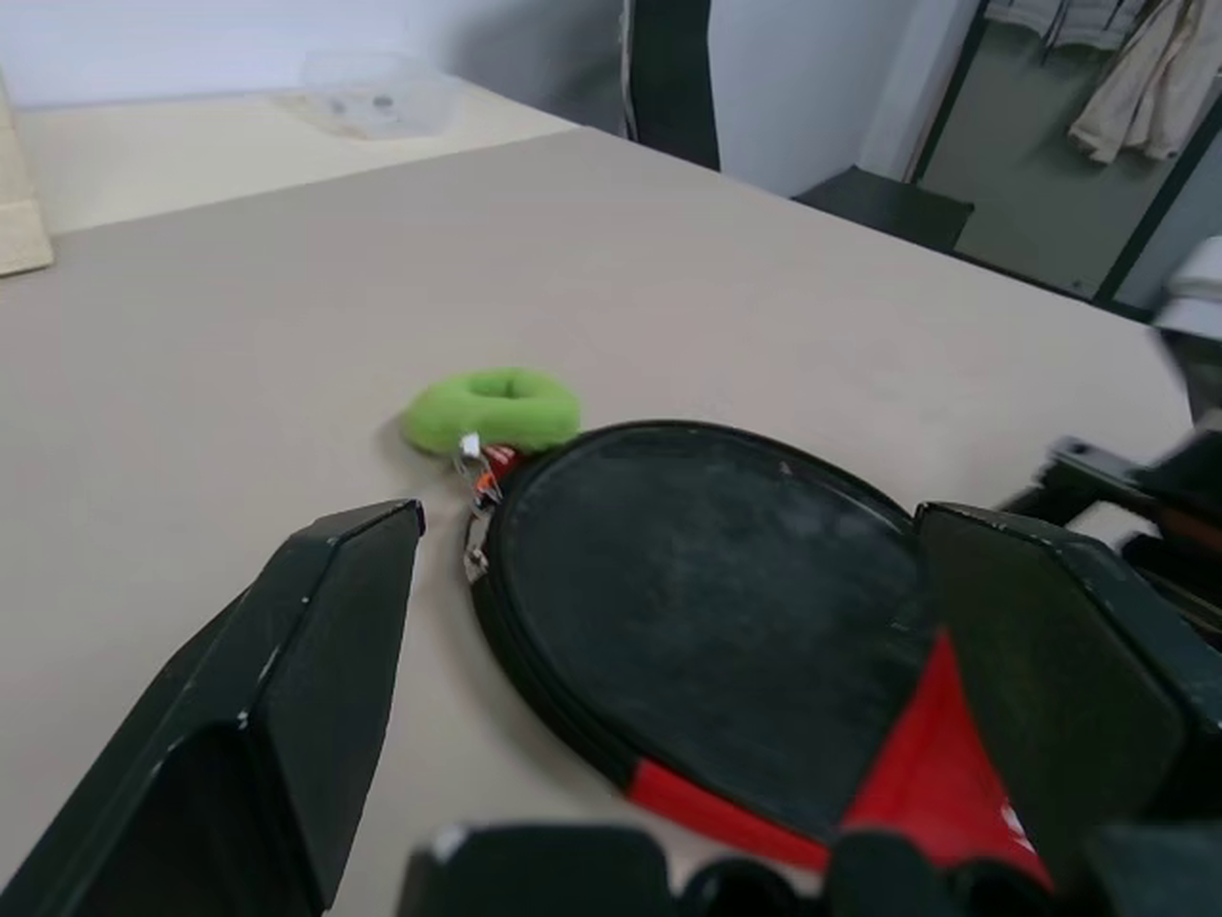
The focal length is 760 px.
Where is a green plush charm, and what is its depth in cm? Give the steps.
Location: (520, 409)
Opposite edges: (403, 414), (578, 407)
Span in the image = √((578 − 403)² + (414 − 407)²) = 175 px
Real span ≈ 7.0 cm
Depth = focal length × real span / span in the image = 760 × 7.0 / 175 = 30.4 cm
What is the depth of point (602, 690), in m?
0.22
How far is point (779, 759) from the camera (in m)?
0.21
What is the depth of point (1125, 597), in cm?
6.9
